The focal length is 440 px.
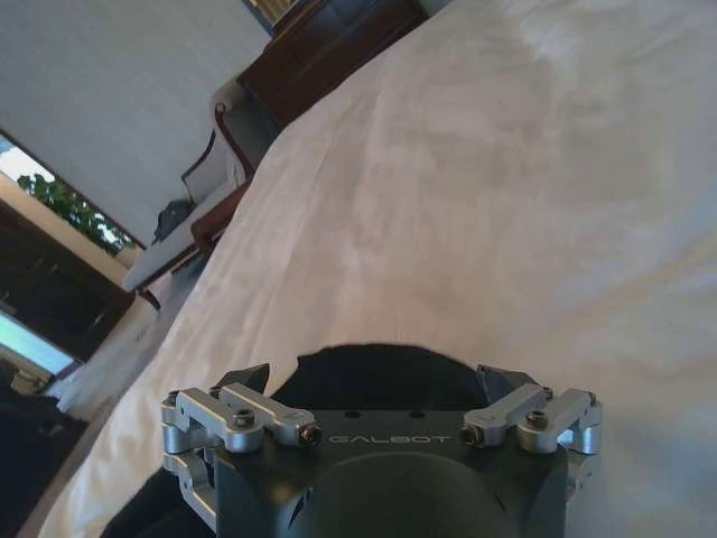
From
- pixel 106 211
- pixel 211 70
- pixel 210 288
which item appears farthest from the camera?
pixel 106 211

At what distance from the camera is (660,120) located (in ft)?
1.02

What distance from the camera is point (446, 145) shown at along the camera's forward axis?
519 millimetres

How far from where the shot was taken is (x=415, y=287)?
0.38 metres

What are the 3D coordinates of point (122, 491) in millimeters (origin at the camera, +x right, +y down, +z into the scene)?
(-254, 243, 482)

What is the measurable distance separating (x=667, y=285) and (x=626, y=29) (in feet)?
0.97

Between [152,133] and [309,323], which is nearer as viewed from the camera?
[309,323]

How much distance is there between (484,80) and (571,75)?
162mm

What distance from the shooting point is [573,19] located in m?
0.48

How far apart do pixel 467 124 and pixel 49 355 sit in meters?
4.49

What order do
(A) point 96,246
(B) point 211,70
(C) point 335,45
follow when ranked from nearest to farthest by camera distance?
(C) point 335,45, (B) point 211,70, (A) point 96,246

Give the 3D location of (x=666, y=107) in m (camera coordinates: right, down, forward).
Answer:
(0.227, -0.120, 0.315)

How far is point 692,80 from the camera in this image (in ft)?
1.02

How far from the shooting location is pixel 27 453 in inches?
102.18

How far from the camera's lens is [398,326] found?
1.180 ft

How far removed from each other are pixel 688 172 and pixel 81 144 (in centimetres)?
406.6

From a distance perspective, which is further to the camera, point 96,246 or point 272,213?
point 96,246

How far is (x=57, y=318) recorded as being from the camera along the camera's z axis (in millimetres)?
3899

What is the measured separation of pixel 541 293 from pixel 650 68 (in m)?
0.22

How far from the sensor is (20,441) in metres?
2.62

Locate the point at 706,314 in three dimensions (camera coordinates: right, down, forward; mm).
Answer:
(176, 21, 216)

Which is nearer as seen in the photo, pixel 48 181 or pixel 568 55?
pixel 568 55
